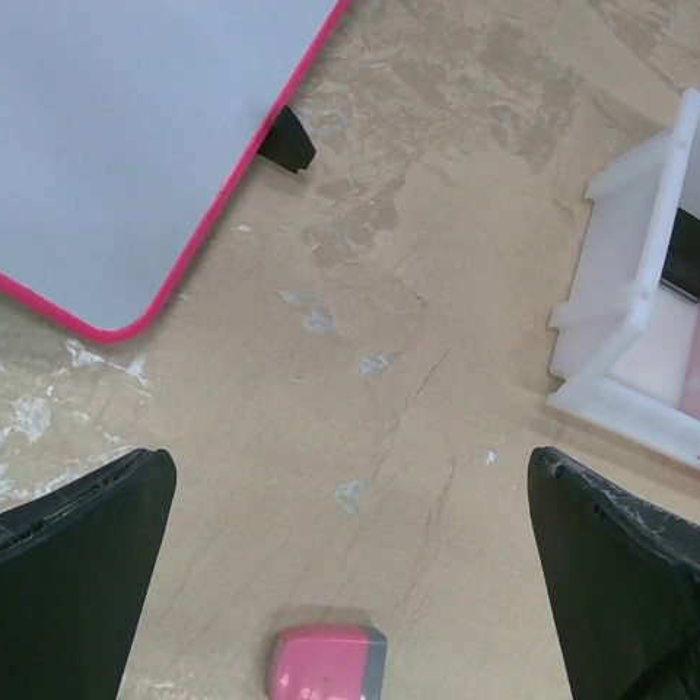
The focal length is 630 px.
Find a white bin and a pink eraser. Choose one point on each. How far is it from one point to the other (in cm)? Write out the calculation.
White bin: pixel (681, 372), depth ≈ 41.0 cm
Pink eraser: pixel (330, 656), depth ≈ 29.2 cm
Gap across the image ≈ 25.7 cm
Depth gap = 41.0 - 29.2 = 11.8 cm
Distance = sqrt(gap across the image^2 + depth gap^2) = sqrt(25.7^2 + 11.8^2) = 28.3 cm
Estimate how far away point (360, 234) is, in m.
0.344
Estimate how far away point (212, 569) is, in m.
0.299
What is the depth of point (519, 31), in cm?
39.7
